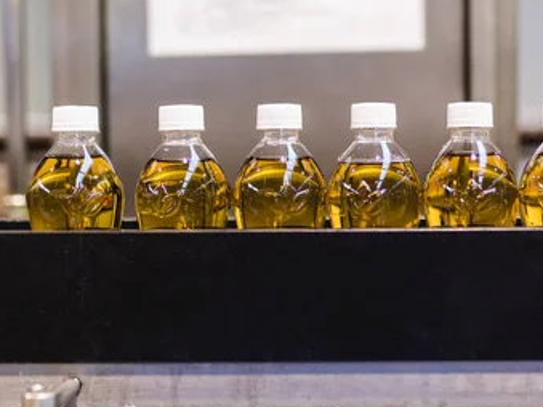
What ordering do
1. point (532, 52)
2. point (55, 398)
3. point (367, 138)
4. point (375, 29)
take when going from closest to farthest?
point (55, 398)
point (367, 138)
point (375, 29)
point (532, 52)

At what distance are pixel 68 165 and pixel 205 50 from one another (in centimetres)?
60

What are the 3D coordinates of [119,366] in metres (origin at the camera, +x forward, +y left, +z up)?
(0.77, 0.13, -0.14)

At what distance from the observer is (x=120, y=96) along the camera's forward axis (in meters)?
1.44

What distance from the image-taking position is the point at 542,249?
733 mm

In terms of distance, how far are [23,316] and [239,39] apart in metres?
0.75

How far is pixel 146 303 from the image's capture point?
0.75m

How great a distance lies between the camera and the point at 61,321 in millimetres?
759

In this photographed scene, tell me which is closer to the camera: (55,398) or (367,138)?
(55,398)

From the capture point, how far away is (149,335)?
2.49 feet

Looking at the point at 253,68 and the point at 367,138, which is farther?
the point at 253,68

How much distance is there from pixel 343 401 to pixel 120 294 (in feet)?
0.67

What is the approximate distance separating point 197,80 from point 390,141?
1.99ft

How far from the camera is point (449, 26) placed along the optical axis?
1.39 metres

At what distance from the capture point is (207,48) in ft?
4.67

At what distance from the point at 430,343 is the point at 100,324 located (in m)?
0.27

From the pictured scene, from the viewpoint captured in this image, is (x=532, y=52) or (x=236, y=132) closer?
(x=236, y=132)

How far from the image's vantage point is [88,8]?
142 centimetres

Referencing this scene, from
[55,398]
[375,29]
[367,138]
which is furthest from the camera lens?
[375,29]

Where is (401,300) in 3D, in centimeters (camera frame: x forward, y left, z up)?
(75, -11, -8)

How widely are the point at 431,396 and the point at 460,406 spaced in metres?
0.02

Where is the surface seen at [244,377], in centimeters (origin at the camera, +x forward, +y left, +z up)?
(77, 2, -15)

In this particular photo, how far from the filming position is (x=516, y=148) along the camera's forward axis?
1.42 m
